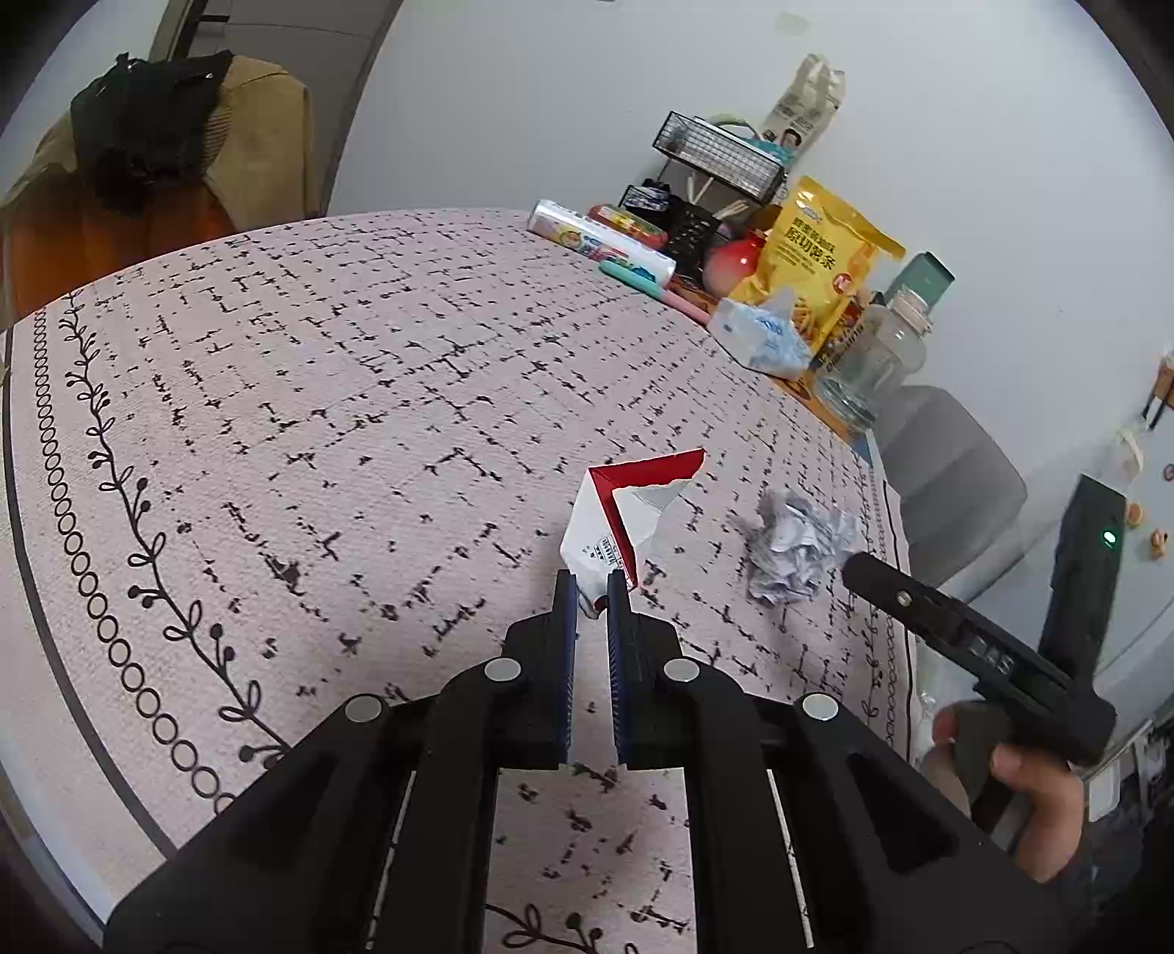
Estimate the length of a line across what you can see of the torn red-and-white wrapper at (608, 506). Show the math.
True size ≈ 3.2 cm
Edges: (577, 490), (655, 531)
Apparent size = √((655 - 577)² + (531 - 490)²) = 88 px
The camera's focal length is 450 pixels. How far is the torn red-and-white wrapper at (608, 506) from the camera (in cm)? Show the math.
Depth = focal length × true size / apparent size = 450 × 3.2 / 88 = 16.4 cm
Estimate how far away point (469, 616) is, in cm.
16.6
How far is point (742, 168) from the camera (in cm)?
69.6
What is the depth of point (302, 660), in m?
0.122
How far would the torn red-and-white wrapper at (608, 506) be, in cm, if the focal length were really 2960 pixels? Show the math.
Depth = focal length × true size / apparent size = 2960 × 3.2 / 88 = 107.6 cm
